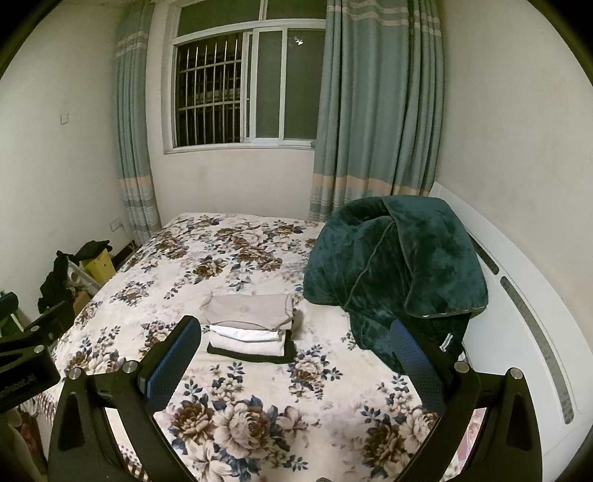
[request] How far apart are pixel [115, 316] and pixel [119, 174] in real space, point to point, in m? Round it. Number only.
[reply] 1.54
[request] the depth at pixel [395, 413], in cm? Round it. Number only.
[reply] 54
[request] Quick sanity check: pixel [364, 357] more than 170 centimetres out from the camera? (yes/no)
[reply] No
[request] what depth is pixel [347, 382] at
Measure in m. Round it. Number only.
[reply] 0.65
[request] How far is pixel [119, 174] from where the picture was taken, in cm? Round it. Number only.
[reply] 161
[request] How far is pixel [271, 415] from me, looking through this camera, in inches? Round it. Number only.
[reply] 22
